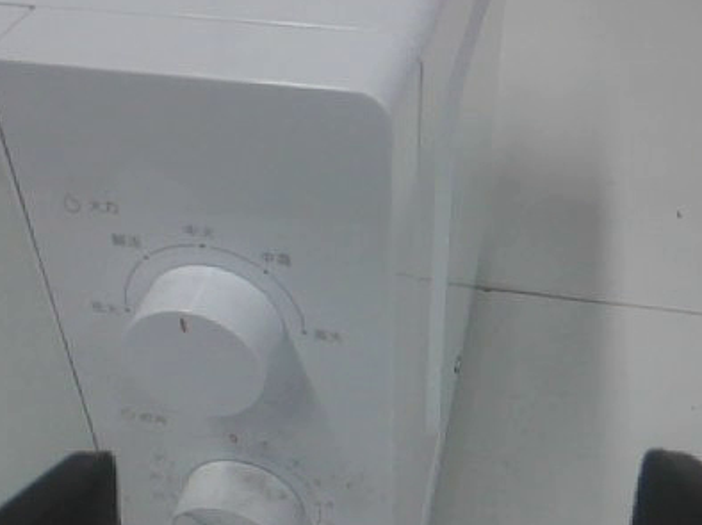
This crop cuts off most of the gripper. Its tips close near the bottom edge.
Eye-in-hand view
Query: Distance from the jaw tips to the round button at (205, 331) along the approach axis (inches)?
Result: Roughly 4 inches.
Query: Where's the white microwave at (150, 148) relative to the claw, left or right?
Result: Left.
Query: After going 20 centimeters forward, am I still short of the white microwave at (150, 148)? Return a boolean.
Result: False
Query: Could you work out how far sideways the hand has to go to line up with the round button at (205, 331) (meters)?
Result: 0.04 meters to the left.
